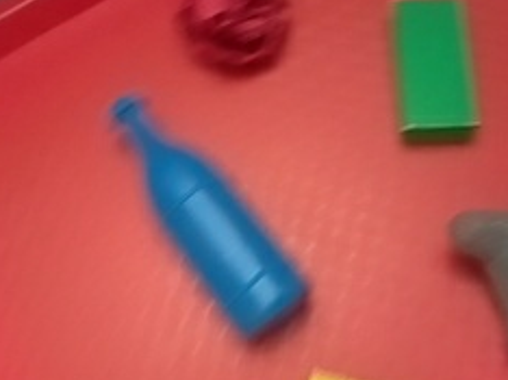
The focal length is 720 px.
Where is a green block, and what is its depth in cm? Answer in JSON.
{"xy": [437, 98], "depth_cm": 29.0}
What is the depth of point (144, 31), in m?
0.33
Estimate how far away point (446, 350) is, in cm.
27.4
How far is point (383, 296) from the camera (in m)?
0.28
